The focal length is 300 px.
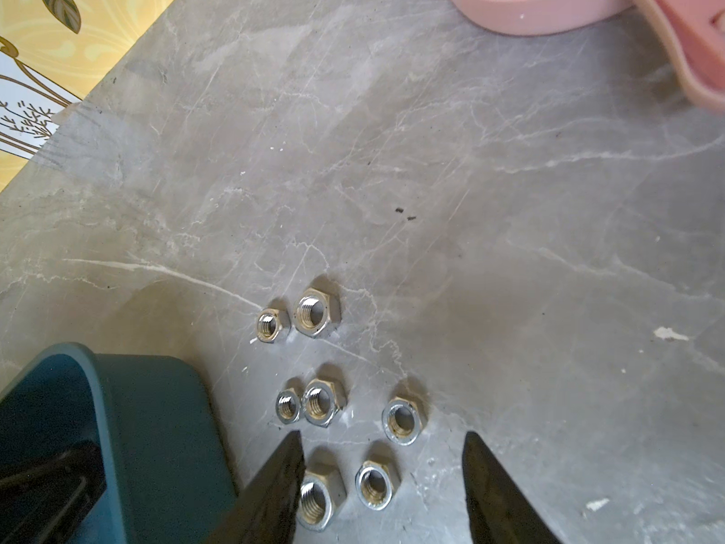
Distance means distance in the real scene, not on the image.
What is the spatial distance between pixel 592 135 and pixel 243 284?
8.40 inches

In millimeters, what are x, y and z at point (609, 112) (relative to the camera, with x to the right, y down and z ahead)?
(114, -69, 135)

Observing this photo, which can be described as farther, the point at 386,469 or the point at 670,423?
the point at 386,469

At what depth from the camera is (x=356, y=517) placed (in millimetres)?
154

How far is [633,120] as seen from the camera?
13.1 centimetres

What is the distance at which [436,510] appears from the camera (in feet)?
0.456

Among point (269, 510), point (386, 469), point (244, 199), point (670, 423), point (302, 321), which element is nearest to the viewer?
point (269, 510)

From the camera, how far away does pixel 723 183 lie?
0.114m

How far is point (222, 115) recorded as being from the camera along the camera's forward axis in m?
0.256

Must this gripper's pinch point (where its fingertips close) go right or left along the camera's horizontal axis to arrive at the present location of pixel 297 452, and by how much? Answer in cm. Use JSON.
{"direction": "left", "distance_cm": 2.4}

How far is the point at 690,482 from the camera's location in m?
0.104

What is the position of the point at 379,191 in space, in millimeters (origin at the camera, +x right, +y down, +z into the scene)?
(11, -44, 180)

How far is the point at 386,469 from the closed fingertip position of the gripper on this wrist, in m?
0.061

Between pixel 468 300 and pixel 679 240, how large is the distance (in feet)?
0.280

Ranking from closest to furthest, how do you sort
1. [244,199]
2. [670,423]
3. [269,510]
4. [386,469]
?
[269,510] → [670,423] → [386,469] → [244,199]

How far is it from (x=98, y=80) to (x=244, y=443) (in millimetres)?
441

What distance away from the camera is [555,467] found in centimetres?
12.2

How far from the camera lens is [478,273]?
5.84 inches

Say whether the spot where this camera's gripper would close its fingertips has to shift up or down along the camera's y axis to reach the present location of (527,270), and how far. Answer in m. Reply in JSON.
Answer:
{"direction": "up", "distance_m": 0.052}

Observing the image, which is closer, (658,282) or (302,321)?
(658,282)

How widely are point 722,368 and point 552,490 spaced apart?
7.6 centimetres

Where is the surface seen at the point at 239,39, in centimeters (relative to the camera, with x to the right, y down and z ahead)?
(-10.3, -18.2, 26.3)

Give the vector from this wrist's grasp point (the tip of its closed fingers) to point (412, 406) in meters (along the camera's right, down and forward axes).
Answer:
(0.018, 0.008, 0.047)

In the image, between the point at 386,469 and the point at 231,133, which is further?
the point at 231,133

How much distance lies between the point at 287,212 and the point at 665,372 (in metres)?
0.206

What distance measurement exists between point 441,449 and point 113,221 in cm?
33.4

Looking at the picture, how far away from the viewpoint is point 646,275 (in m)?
0.120
